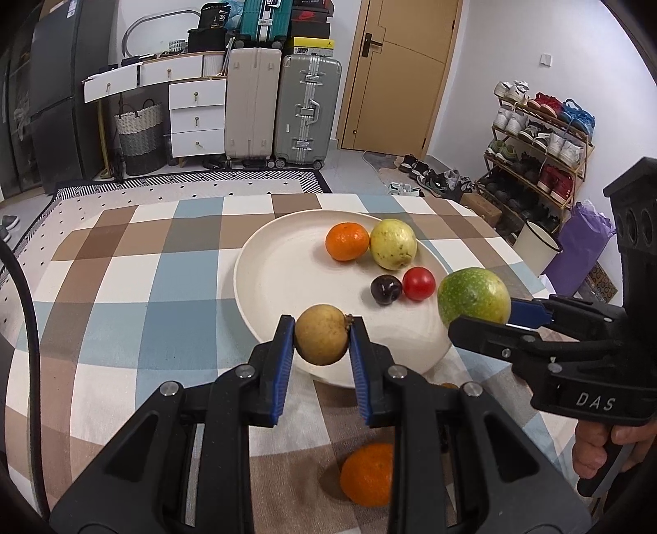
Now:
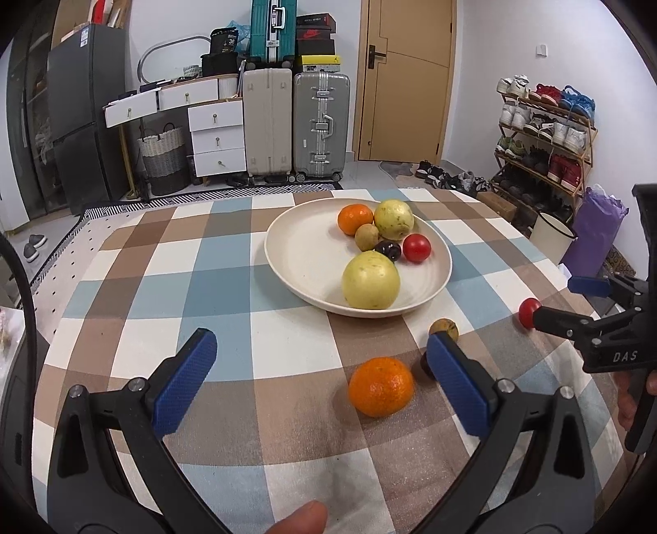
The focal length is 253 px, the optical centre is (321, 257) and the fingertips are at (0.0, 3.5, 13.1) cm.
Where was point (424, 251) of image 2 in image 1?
[427, 289]
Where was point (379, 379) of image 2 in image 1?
[376, 477]
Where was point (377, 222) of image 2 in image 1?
[374, 249]
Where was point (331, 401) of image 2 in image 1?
[318, 483]
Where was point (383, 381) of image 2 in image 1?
[382, 478]
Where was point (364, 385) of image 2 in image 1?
[361, 479]
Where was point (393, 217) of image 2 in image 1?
[394, 245]
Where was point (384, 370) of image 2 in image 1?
[382, 466]
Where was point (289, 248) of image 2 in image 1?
[265, 276]
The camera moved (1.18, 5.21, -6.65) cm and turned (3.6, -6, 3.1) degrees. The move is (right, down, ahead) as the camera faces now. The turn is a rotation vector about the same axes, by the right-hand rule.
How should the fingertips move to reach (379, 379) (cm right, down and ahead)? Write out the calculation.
Match in image 1: (376, 477)
Lens distortion: too large to triangulate
Depth ≈ 15.9 cm
Right of the camera ≈ 4.1 cm
Down from the camera ≈ 8.6 cm
Offset = (right, down, depth) − fingertips = (4.1, 8.6, 15.9) − (0.0, 3.5, 13.1) = (4.1, 5.1, 2.8) cm
Between the fingers? no
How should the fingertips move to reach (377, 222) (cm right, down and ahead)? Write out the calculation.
Match in image 1: (374, 249)
Lens distortion: small
With the camera's turn undone = (374, 249) rotated by (-3.6, 6, -3.1) degrees = (402, 261)
Shift in y = 261 − 222 = 39 px
Pixels from centre = 261 − 257 = 4 px
Depth = (focal length × move down − pixels from centre × move ahead) / shift = (253 × 5.21 − 4 × (-6.65)) / 39 = (1318.13 − (-26.6)) / 39 = 1344.73 / 39 = 34.5 cm
Right of the camera = (x − centre x) × depth / focal length = (377 − 321) × 34.5 / 253 = 7.6 cm
Down from the camera = (y − centre y) × depth / focal length = (222 − 257) × 34.5 / 253 = -4.8 cm
Offset = (right, down, depth) − fingertips = (7.6, -4.8, 34.5) − (0.0, 3.5, 13.1) = (7.6, -8.3, 21.4) cm
Between the fingers? no
